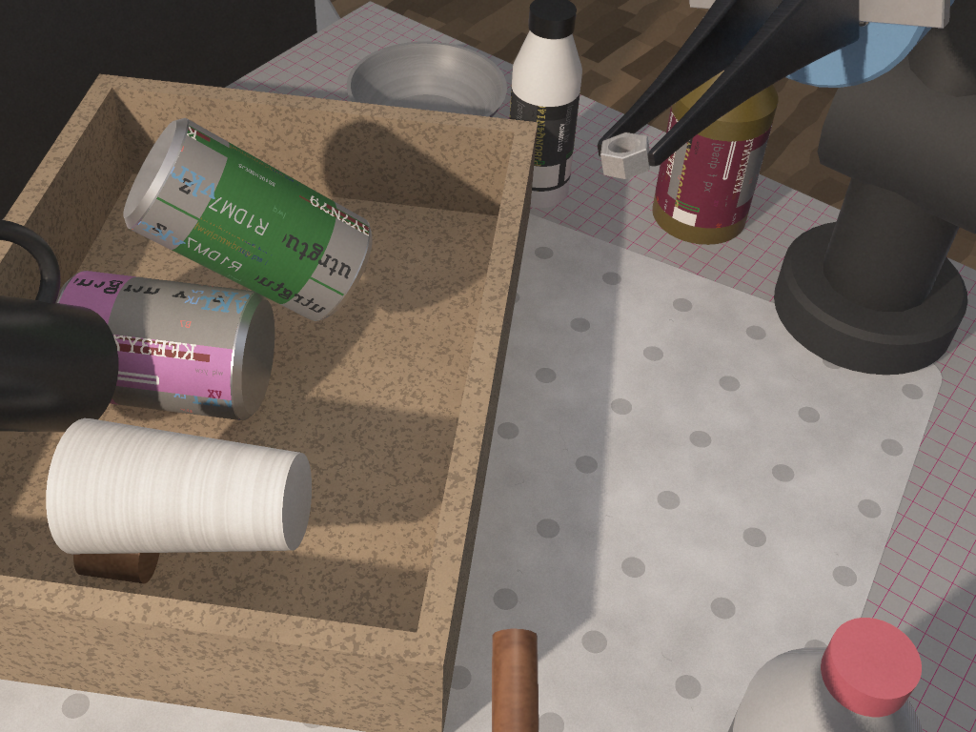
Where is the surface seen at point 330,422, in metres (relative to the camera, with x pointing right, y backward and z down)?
(-0.092, -0.665, 0.033)

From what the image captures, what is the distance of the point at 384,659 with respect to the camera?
485 mm

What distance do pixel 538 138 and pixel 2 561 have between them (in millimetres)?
423

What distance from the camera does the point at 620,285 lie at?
0.76 m

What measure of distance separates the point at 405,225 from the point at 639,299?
0.558 ft

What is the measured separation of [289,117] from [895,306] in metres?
0.41

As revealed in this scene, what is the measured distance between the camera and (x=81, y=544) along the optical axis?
0.53 meters

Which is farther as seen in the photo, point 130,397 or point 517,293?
point 517,293

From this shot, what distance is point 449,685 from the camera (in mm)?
545

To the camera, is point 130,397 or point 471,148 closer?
point 130,397

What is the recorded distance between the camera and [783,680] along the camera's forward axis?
41.1 cm

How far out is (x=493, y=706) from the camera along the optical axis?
283 mm

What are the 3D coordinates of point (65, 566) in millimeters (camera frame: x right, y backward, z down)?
(-220, -591, 105)

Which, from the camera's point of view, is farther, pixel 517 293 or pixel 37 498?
pixel 517 293

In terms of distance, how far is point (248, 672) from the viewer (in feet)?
1.68

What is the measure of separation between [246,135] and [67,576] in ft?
1.08

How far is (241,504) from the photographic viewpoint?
20.21 inches
